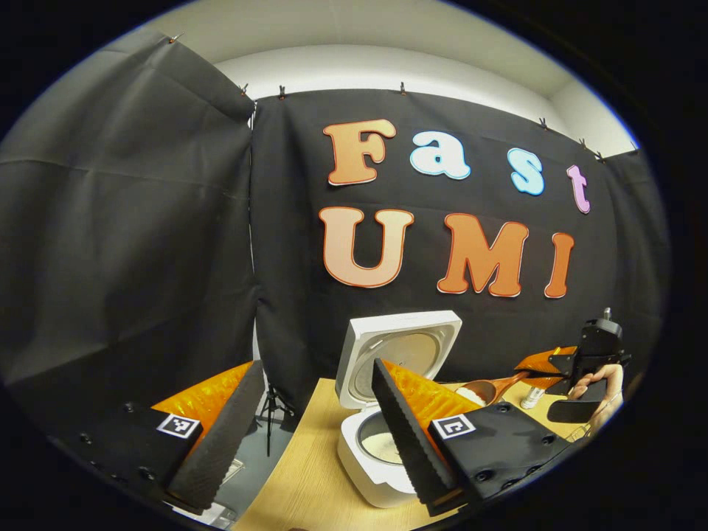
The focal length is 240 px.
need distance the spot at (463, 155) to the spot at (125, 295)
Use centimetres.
115.0 centimeters
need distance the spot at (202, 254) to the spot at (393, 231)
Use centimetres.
62.5 centimeters
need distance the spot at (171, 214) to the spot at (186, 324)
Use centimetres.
34.2 centimeters
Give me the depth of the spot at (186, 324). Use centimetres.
50.8 centimeters
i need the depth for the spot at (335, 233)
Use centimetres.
84.6 centimeters
